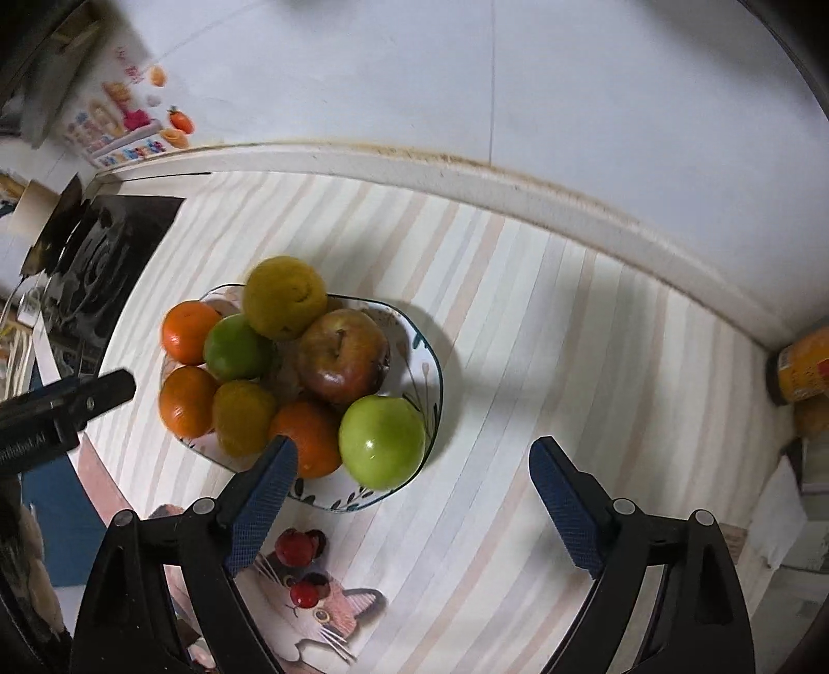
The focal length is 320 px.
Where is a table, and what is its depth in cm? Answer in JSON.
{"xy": [544, 311], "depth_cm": 24.8}
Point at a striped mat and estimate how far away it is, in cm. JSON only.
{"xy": [518, 519], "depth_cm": 20.5}
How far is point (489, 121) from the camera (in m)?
0.199
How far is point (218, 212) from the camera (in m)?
0.342
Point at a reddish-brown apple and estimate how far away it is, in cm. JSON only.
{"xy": [342, 358], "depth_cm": 19.2}
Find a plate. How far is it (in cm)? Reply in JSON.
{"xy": [425, 363], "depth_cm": 22.3}
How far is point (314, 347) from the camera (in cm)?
19.6
